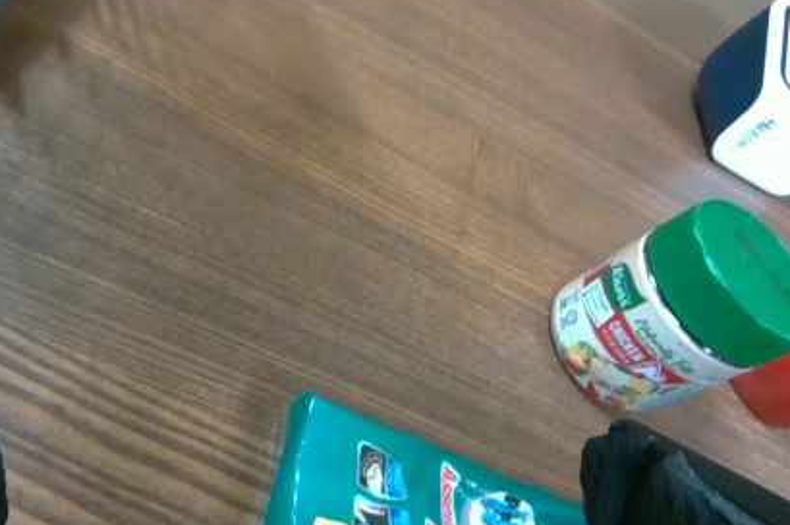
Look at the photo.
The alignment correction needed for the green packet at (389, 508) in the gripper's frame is 2.8 centimeters right and 9.1 centimeters down.
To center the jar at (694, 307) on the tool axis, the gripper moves 14.8 centimeters right and 5.6 centimeters down.
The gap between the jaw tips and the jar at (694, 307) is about 20.3 centimeters.
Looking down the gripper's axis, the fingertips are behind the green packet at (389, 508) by 6.6 centimeters.
